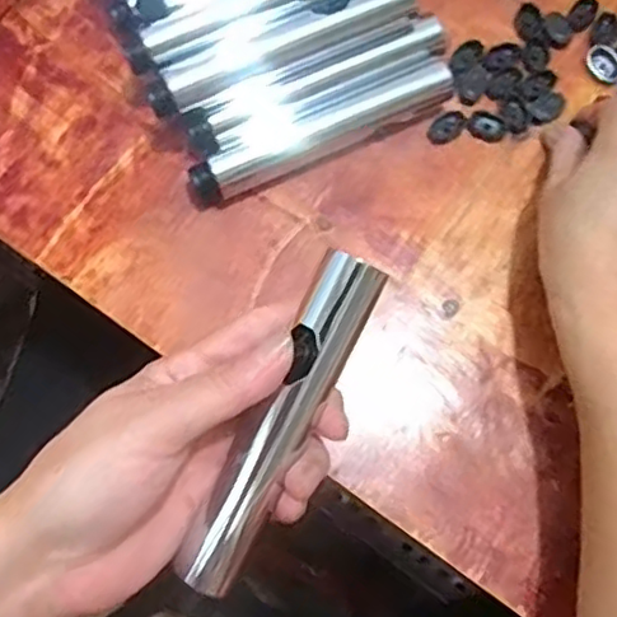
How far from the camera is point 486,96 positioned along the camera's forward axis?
414mm

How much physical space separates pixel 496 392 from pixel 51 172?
26.6 cm

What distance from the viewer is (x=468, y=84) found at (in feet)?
1.359

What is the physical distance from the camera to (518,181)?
406mm

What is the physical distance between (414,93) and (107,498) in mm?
266

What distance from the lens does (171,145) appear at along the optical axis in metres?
0.407

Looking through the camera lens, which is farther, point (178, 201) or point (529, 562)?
point (178, 201)

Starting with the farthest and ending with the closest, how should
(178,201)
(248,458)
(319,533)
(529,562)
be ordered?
(319,533) → (178,201) → (529,562) → (248,458)

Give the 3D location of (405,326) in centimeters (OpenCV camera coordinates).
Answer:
(5.0, 0.9, 38.6)

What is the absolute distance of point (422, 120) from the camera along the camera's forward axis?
40.9 cm

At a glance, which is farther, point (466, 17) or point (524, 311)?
point (466, 17)

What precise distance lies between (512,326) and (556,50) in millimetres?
165

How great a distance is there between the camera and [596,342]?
1.048 feet

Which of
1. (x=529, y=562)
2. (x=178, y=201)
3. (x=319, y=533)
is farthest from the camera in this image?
(x=319, y=533)

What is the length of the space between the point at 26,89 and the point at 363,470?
0.282 m

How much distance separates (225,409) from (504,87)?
25.9cm

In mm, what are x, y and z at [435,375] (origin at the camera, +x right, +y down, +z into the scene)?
(65, 34, 383)

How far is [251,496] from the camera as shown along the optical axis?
0.291m

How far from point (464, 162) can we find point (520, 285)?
0.246 feet

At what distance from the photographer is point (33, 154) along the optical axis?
15.93 inches

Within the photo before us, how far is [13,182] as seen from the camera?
401mm

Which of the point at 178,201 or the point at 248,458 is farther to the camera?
the point at 178,201

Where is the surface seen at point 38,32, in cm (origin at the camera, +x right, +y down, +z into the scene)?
(-15.8, -16.2, 42.4)
